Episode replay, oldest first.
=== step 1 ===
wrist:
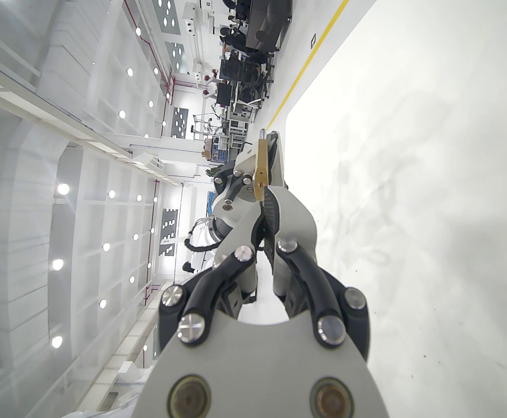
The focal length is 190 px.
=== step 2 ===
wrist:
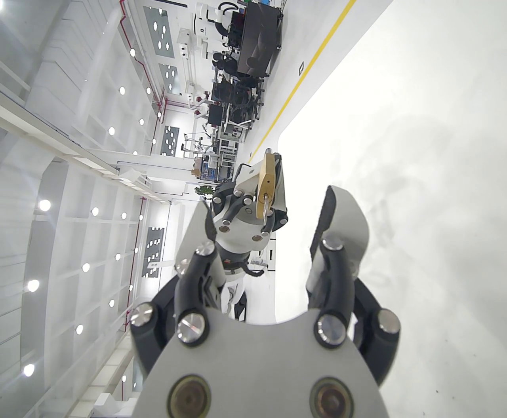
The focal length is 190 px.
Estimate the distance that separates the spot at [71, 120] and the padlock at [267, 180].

About 215.9 inches

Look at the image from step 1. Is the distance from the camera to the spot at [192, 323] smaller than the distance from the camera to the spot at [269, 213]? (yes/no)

Yes

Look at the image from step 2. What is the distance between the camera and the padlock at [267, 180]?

About 7.4 inches

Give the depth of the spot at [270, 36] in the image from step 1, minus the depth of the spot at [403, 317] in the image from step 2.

120.0 inches

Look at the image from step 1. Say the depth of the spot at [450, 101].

About 6.7 inches

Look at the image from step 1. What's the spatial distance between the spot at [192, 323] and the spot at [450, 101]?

About 10.8 inches

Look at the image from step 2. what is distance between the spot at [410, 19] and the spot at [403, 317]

About 15.4 inches

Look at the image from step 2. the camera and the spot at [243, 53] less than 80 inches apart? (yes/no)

No

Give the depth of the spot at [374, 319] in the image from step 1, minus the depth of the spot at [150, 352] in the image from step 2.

7.0 inches

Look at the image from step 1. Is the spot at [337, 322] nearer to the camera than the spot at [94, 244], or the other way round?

The spot at [337, 322]

